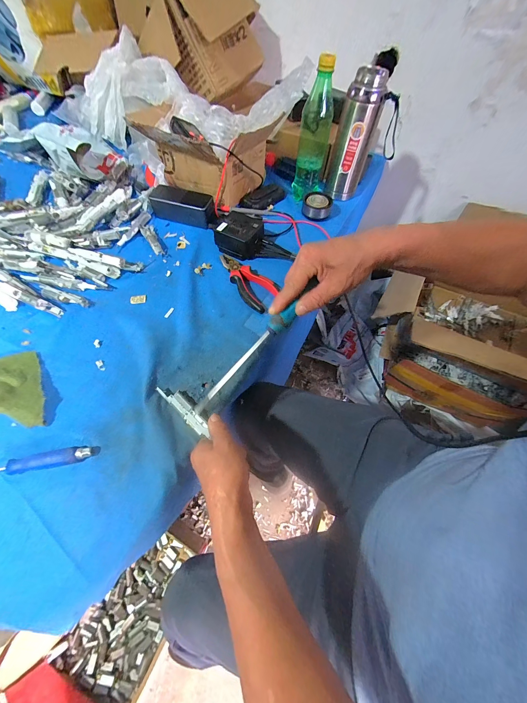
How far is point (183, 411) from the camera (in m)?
0.349
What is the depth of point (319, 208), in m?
0.590
